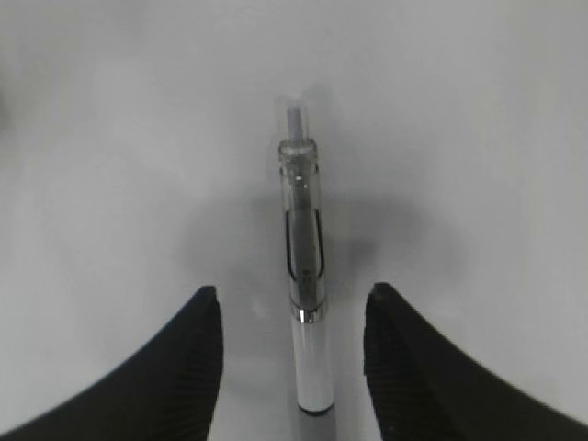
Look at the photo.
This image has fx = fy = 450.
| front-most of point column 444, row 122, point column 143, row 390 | point column 143, row 390 |
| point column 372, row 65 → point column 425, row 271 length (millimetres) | 65 |
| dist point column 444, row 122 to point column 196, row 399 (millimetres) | 99 |
